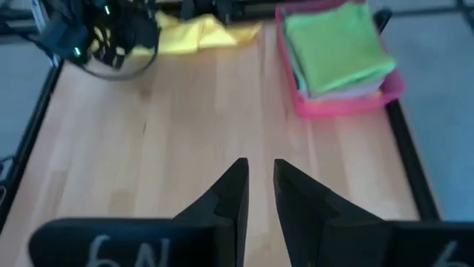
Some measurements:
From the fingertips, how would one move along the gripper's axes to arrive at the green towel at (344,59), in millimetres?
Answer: Your fingertips get to the green towel at (344,59) if you move the hand 193 mm right, 27 mm up and 369 mm forward.
